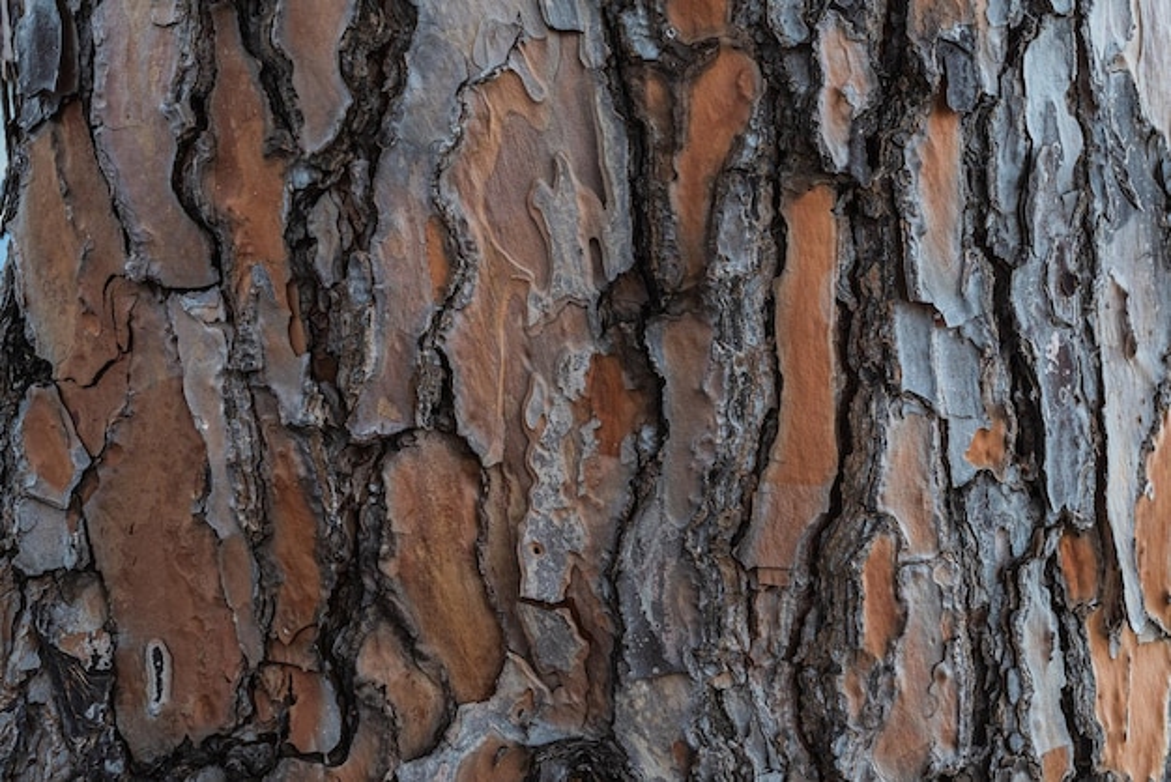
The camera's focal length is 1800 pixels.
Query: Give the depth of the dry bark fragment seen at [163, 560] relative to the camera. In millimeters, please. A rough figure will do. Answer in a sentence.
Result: The depth of the dry bark fragment seen at [163, 560] is 661 millimetres.
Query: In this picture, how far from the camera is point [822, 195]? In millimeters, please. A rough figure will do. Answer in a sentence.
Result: Seen from the camera, point [822, 195] lies at a depth of 644 millimetres.
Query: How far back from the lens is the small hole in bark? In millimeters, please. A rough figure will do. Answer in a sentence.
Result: The camera sees the small hole in bark at a depth of 664 millimetres.
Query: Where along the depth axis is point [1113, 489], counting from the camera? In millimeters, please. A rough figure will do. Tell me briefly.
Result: Point [1113, 489] appears at a camera distance of 683 millimetres.
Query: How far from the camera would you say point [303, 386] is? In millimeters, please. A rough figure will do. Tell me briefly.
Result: Point [303, 386] is at a depth of 643 millimetres.
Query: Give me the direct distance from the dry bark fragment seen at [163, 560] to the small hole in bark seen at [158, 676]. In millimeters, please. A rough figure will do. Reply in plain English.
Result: Straight-line distance, the dry bark fragment seen at [163, 560] to the small hole in bark seen at [158, 676]: 43 millimetres.
